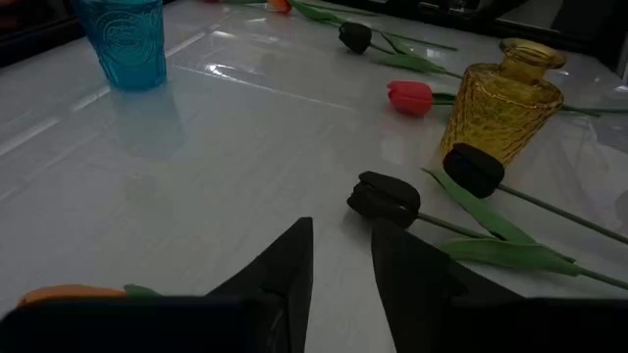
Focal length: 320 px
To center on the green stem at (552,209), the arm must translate right.
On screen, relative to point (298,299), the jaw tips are higher.
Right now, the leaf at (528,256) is 6 in from the gripper tips.
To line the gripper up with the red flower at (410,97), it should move 3 in right and 1 in up.
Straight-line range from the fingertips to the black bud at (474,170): 6 in.
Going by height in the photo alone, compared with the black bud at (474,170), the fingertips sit lower.
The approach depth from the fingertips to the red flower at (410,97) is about 9 in.
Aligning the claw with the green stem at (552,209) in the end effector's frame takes 7 in right and 2 in down.
